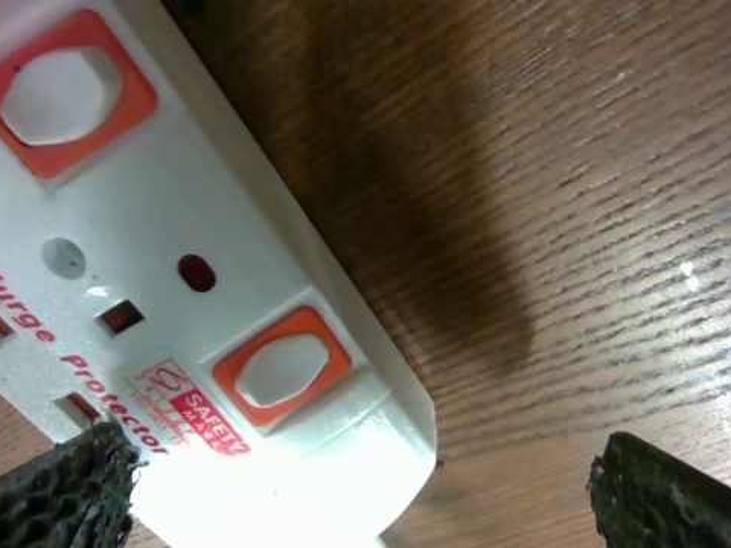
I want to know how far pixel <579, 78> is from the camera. 8.5 centimeters
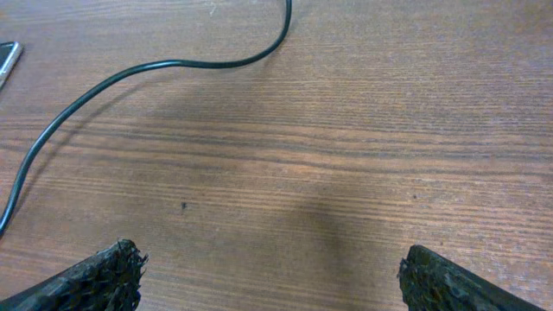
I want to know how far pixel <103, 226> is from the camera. 17.5 centimeters
